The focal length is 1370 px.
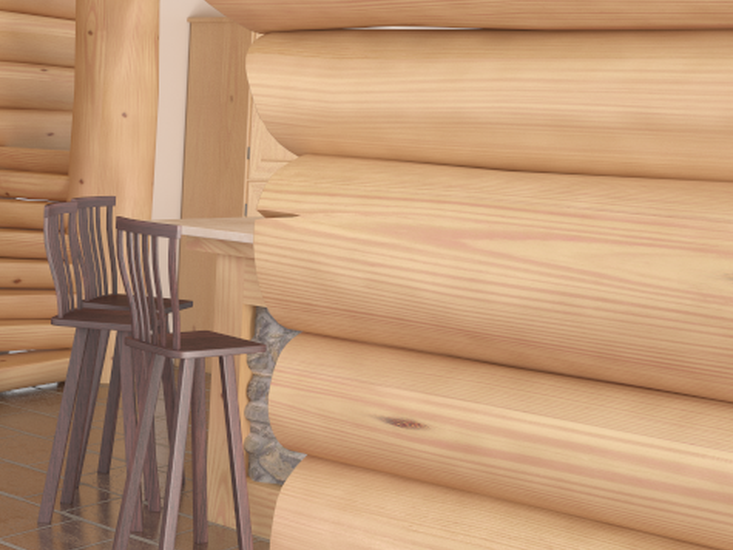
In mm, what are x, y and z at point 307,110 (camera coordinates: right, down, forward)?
(-149, -417, 3451)

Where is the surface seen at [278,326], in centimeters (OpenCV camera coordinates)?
(-37, 21, 574)

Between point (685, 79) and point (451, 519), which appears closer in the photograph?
point (685, 79)

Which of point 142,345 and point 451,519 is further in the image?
point 142,345

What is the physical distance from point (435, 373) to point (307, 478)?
1.54ft

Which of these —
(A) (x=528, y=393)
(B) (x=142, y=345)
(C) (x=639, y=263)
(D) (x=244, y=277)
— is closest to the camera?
(C) (x=639, y=263)

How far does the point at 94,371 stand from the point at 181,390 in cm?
125

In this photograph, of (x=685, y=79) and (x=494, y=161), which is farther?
(x=494, y=161)

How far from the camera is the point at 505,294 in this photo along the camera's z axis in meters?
3.00

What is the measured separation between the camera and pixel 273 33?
11.9 ft

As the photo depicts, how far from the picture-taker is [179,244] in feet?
31.0

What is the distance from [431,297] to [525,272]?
0.25 m

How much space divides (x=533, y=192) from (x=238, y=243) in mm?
2807

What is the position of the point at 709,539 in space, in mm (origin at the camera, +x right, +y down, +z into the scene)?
(685, 527, 2854)

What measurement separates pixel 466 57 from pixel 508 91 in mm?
162

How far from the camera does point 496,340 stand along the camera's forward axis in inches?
122

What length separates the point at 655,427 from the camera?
113 inches

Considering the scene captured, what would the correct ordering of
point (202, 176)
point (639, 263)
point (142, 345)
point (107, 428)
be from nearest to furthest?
point (639, 263), point (142, 345), point (107, 428), point (202, 176)

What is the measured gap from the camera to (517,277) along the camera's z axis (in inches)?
117

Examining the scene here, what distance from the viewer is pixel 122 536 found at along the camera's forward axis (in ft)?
17.5

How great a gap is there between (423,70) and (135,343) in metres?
2.33

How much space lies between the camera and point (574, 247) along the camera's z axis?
2.91m

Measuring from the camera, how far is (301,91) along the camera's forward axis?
11.3ft
